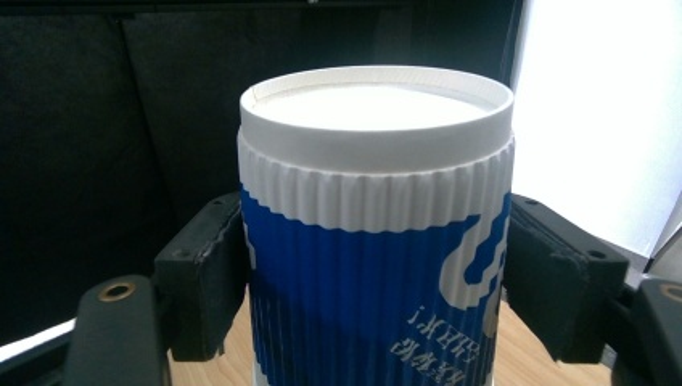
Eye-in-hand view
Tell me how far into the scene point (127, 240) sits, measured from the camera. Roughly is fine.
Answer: about 112 centimeters
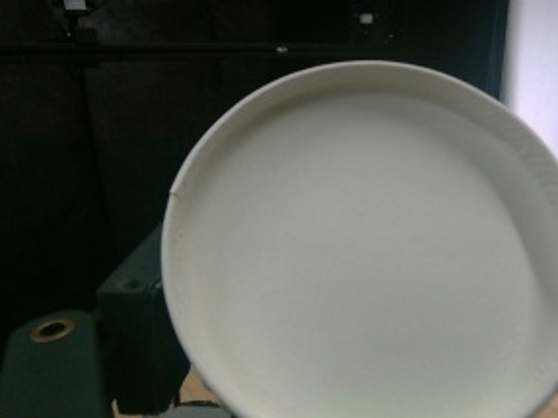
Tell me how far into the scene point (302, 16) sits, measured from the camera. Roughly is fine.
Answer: about 141 centimeters
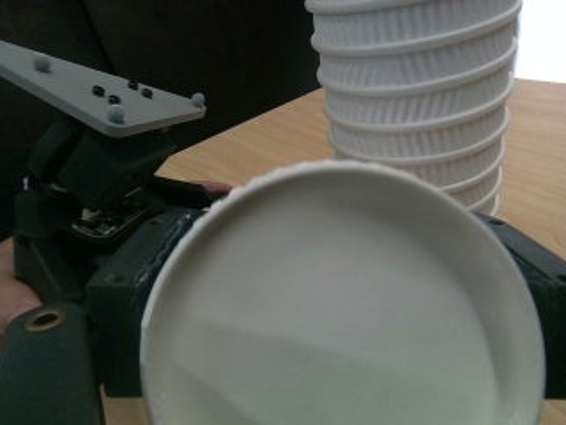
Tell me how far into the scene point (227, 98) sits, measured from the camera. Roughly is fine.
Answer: about 129 centimeters
